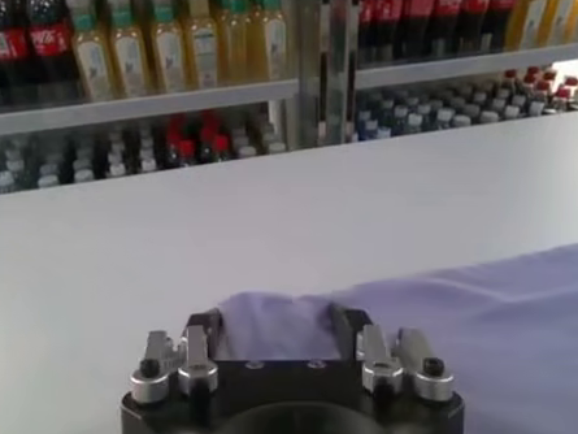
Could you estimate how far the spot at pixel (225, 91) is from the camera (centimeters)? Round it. 86 cm.
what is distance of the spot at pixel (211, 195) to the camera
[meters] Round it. 0.35 m.
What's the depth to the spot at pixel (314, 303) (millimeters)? 262 mm.
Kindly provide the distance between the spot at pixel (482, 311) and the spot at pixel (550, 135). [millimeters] 282 mm.
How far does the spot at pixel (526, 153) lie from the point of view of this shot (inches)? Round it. 16 in.
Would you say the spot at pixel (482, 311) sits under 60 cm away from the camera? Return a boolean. True
